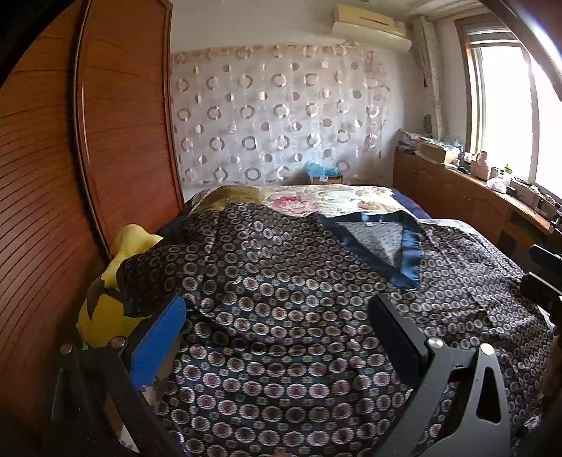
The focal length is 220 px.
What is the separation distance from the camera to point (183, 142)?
6.135ft

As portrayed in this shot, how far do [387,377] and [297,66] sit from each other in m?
2.200

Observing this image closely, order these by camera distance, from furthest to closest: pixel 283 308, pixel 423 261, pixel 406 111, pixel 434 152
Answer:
1. pixel 406 111
2. pixel 434 152
3. pixel 423 261
4. pixel 283 308

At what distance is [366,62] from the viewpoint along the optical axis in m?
1.483

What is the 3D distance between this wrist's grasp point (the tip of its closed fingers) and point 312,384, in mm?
104

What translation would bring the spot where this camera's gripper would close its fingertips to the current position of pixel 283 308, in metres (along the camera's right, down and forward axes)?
(0.009, 0.043, 0.097)

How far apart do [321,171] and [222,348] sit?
194.5 cm

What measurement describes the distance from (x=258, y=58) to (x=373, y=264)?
6.855 ft

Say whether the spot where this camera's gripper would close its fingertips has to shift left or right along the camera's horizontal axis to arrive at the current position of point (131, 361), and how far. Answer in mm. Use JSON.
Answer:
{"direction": "left", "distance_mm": 50}

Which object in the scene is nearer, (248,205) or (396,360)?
(396,360)

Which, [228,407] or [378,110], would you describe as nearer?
[228,407]

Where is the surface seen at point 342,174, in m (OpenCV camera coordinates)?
(0.675, -0.615, 2.053)

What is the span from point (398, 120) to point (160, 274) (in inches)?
96.18

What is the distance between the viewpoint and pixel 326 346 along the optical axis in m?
0.190

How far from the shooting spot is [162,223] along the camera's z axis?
100.3 centimetres

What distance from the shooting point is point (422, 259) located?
0.301 m

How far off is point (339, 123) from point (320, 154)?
0.375 metres

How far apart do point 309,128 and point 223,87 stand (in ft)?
2.974

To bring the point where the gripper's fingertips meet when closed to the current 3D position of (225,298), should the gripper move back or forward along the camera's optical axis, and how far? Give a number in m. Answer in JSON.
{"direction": "forward", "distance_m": 0.079}

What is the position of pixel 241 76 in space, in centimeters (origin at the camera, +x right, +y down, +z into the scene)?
(-30.7, -146.8, 159.1)

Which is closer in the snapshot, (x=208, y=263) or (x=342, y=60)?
(x=208, y=263)

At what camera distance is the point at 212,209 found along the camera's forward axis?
38.4 centimetres

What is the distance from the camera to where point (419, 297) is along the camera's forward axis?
235 millimetres

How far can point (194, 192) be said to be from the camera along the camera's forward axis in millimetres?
2093

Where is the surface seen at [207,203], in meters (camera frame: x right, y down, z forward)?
(-0.136, -0.067, 0.425)

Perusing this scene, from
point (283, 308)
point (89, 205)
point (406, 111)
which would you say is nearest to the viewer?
point (283, 308)

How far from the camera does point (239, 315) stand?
20.5 centimetres
